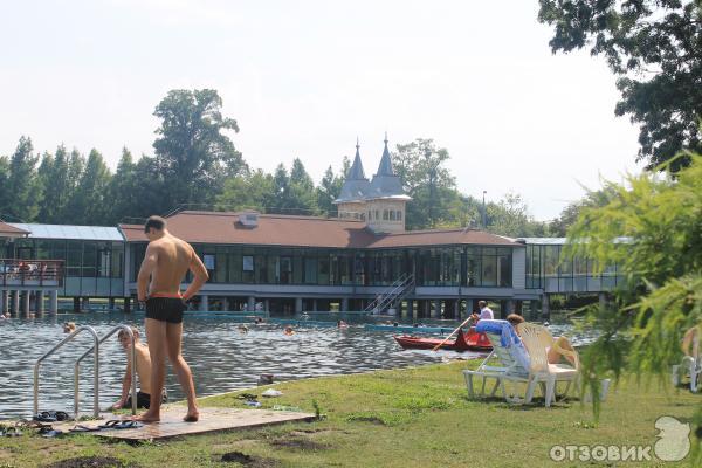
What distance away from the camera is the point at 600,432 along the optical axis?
9.38 meters

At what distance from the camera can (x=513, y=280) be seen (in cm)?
6156

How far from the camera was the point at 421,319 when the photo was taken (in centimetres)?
5584

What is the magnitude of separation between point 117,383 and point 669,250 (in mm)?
14814

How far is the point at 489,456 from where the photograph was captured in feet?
26.5

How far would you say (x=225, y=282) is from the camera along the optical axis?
62.6 meters

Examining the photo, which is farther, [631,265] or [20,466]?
[20,466]

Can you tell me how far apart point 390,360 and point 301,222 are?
46.4m

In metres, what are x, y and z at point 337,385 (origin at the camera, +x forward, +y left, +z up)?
(14.20, 0.19, -2.09)

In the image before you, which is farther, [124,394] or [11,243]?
[11,243]

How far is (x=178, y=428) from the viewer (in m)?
8.96

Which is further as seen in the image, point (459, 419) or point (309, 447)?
point (459, 419)

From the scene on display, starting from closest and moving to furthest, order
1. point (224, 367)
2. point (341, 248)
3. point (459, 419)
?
point (459, 419)
point (224, 367)
point (341, 248)

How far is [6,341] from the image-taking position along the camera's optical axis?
30.0 metres

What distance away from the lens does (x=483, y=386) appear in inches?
501

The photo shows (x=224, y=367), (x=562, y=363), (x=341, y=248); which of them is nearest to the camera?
(x=562, y=363)

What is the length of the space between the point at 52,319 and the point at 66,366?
26138 mm

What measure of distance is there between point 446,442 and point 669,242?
17.6 feet

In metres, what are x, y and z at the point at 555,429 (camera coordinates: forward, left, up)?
(9.59, -1.90, -1.83)

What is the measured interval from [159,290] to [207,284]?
5181 centimetres

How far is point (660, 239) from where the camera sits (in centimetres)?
375

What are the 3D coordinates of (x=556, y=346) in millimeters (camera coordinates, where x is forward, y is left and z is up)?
(12445, -2481, -1364)

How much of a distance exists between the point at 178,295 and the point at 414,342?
763 inches
